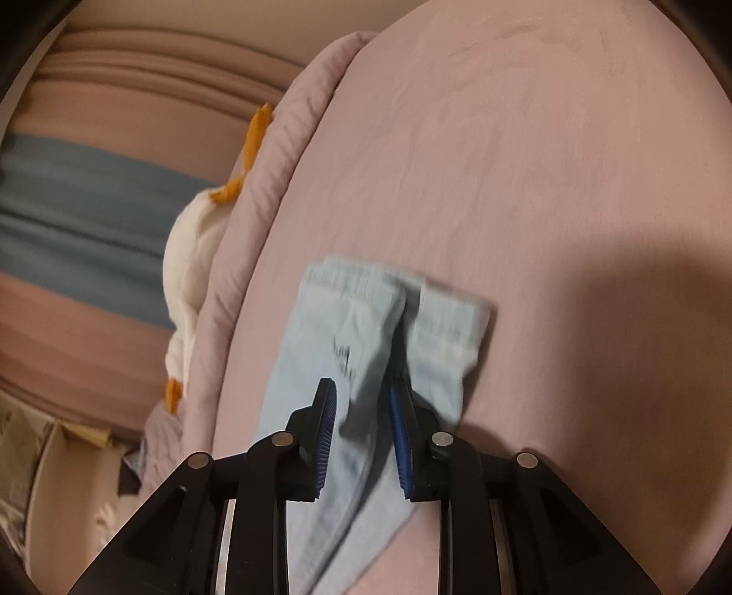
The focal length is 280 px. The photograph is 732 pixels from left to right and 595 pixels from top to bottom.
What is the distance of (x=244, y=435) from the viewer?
0.329m

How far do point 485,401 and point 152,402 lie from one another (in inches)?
69.25

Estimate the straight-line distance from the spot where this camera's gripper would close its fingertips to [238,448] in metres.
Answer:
0.331

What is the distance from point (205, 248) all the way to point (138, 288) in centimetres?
81.5

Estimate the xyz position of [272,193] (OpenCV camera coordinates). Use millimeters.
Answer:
(-162, -206, 454)

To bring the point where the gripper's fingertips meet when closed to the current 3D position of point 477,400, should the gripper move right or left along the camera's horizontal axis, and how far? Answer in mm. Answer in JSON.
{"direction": "right", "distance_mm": 39}

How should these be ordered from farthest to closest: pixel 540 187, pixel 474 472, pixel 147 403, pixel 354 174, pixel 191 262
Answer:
1. pixel 147 403
2. pixel 191 262
3. pixel 354 174
4. pixel 540 187
5. pixel 474 472

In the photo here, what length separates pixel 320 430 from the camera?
3.26 inches

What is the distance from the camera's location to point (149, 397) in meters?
1.200

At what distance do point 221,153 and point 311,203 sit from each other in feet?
3.623

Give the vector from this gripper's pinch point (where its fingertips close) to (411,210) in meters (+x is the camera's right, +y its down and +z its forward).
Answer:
(0.025, -0.091, 0.018)

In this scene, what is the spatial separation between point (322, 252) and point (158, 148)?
4.382 feet

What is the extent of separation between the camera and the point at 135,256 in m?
0.986

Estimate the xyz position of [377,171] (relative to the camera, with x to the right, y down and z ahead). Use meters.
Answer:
(0.010, -0.103, 0.193)

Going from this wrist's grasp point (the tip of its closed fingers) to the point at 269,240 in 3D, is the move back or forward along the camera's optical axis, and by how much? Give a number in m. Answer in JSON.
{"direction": "forward", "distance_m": 0.319}

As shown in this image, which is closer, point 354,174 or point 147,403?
point 354,174

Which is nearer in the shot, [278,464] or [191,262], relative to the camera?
[278,464]

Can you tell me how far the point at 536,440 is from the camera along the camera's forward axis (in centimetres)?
6.8

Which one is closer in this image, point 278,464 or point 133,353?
point 278,464

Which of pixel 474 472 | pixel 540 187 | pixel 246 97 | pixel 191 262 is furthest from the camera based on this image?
pixel 246 97

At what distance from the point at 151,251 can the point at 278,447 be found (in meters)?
1.392

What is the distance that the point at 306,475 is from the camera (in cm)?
6.6

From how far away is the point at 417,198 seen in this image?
14.5 centimetres

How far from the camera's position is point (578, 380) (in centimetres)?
6.2

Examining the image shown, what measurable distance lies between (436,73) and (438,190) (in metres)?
0.128

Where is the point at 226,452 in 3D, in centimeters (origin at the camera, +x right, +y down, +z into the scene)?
(-24.7, 25.8, 41.7)

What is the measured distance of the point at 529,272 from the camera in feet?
0.277
